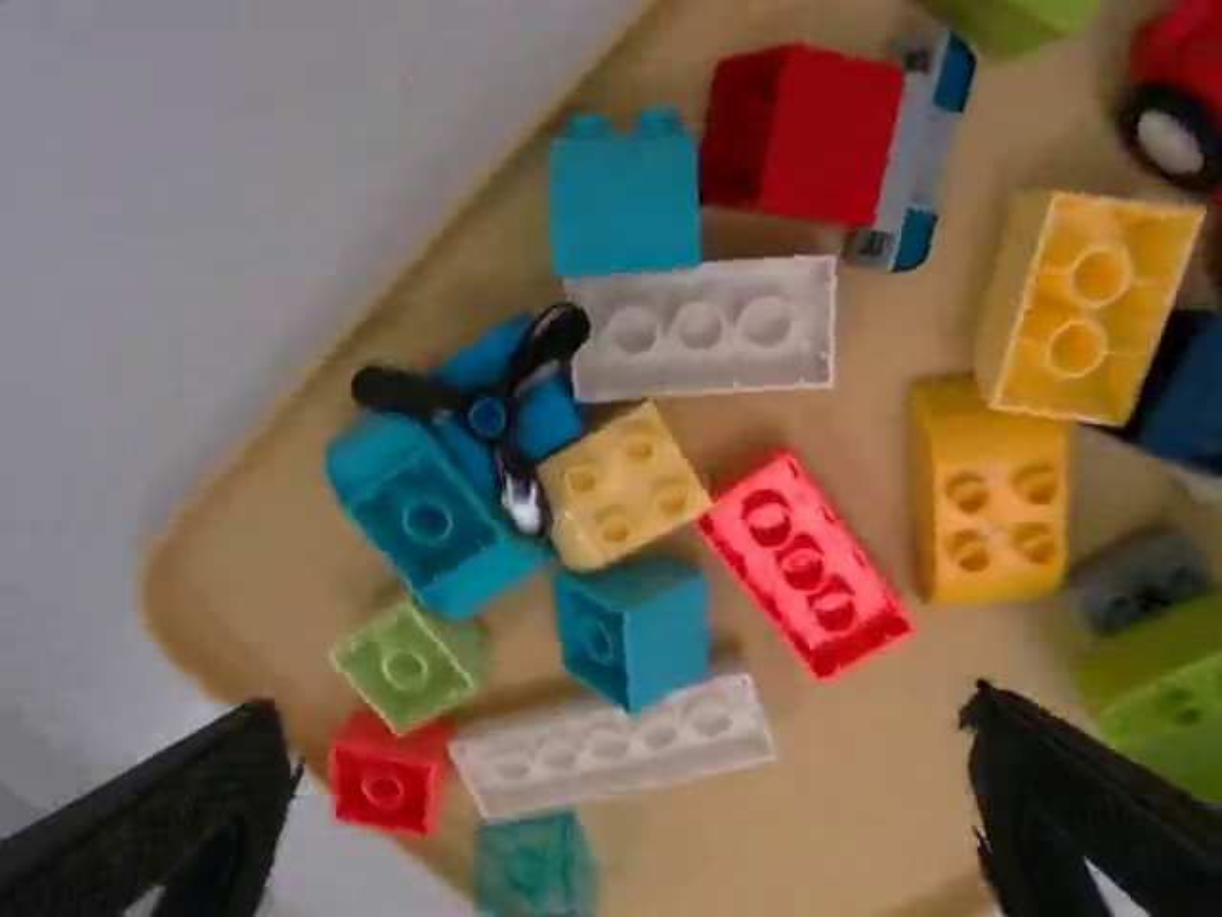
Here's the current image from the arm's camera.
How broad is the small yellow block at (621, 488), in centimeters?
roughly 3.8 centimeters
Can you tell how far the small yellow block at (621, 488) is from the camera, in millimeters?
Depth: 192 millimeters.
